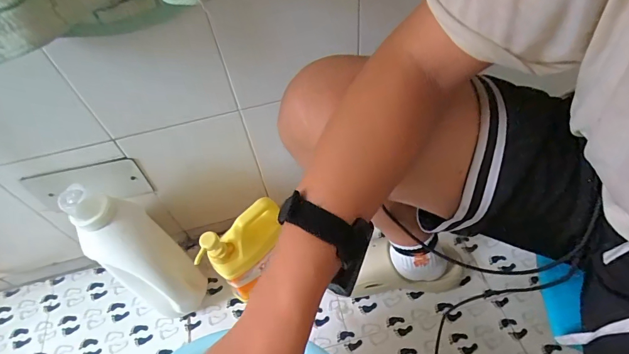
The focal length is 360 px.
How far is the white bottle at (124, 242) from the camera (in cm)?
57.8
